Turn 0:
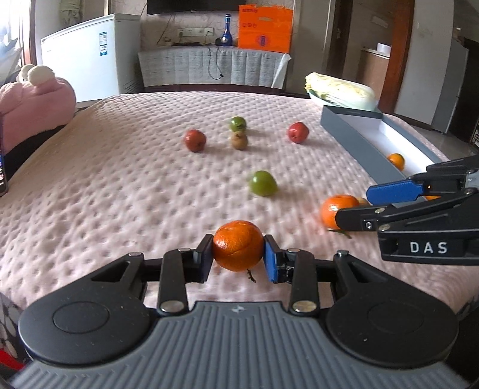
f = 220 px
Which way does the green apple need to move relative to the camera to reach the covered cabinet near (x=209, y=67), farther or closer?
farther
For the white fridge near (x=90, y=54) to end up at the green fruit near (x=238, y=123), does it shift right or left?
right
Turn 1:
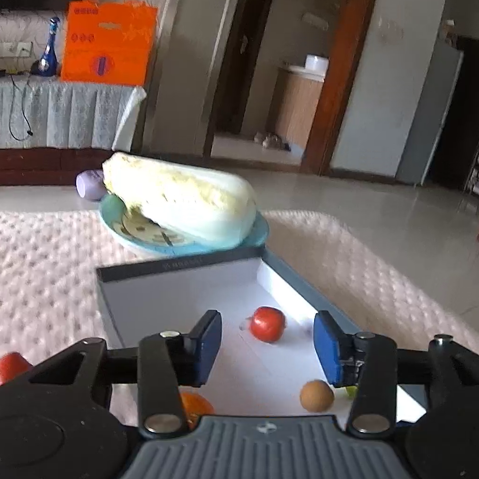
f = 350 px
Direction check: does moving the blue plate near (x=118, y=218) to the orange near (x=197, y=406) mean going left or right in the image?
right
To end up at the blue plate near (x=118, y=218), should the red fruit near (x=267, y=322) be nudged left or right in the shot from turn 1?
left
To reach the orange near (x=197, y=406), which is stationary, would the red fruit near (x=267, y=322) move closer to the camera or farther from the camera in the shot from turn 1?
closer
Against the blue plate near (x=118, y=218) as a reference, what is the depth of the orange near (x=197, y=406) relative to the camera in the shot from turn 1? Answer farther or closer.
closer
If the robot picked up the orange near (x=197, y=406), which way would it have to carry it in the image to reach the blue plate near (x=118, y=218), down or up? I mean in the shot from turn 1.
up
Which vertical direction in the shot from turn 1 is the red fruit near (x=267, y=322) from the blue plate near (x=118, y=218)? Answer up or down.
down
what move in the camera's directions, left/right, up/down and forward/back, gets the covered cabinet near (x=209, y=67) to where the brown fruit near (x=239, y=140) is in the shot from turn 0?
right: 23.3 centimeters; down: 89.9 centimeters; back: 129.5 centimeters
